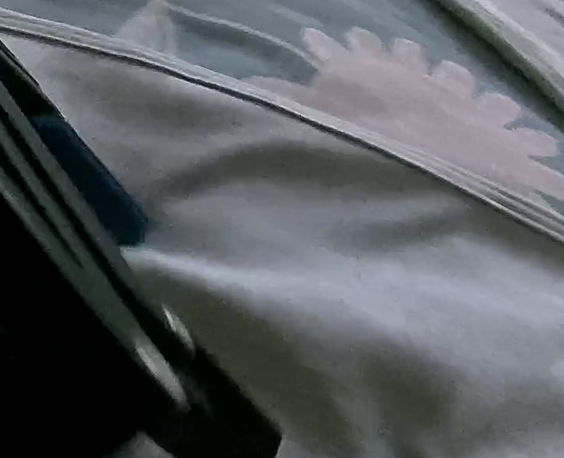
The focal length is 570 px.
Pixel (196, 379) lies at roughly 9.6 cm from the camera.
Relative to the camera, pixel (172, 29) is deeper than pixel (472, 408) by 10.2 cm.
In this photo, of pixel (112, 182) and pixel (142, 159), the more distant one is pixel (142, 159).
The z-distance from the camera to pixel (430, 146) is 24.1 cm.
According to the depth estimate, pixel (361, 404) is 17.0 cm from the camera.
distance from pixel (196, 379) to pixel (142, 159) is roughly 13.9 cm
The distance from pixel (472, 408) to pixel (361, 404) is 3.8 cm.
